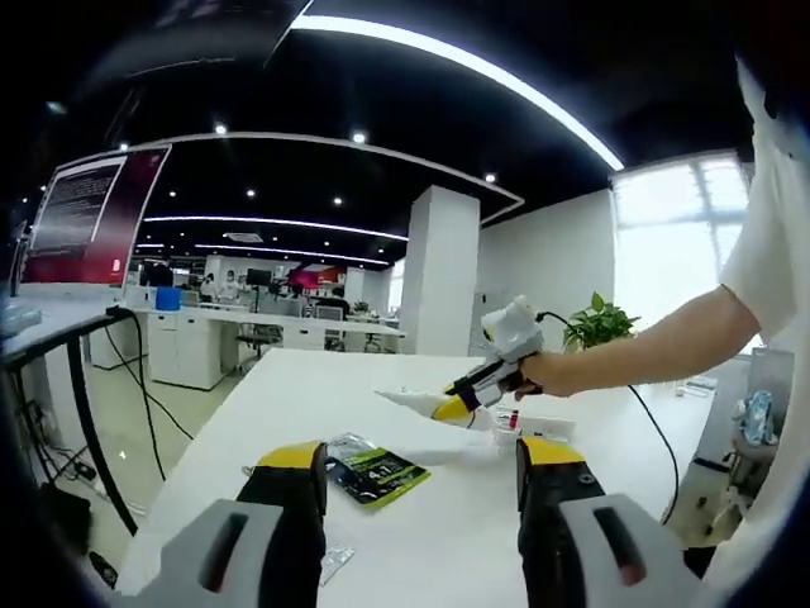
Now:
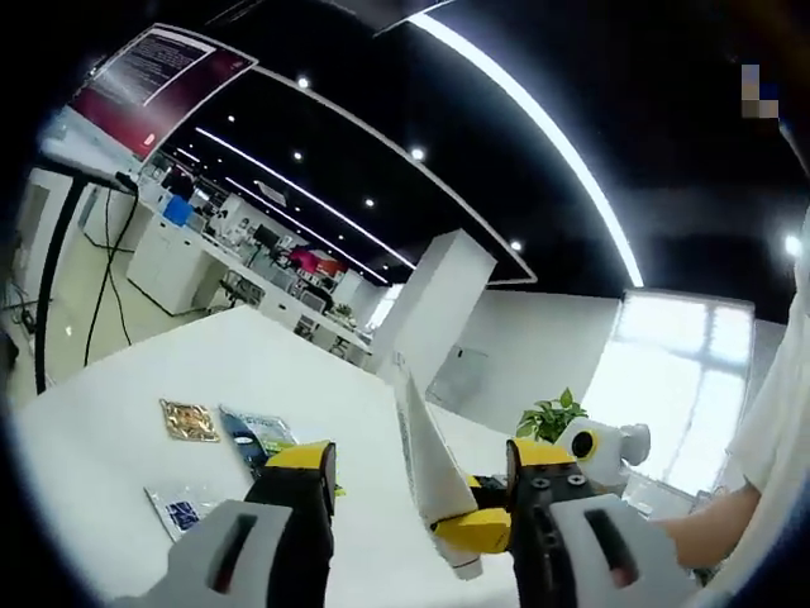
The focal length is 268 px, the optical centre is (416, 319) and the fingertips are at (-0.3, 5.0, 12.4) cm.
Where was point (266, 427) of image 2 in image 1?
[341, 447]
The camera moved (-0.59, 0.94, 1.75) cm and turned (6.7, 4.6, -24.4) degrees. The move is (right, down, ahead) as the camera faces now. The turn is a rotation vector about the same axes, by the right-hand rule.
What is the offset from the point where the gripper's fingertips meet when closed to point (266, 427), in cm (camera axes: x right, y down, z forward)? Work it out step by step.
Same point in image 1: (341, 447)
Lens distortion: too large to triangulate
Depth ≈ 28.3 cm
Right of the camera ≈ -19.1 cm
Down from the camera ≈ 13.8 cm
Offset = (right, down, depth) − fingertips = (-19.1, 13.8, 28.3) − (-0.3, 5.0, 12.4) = (-18.8, 8.8, 15.9) cm
Between the fingers? no
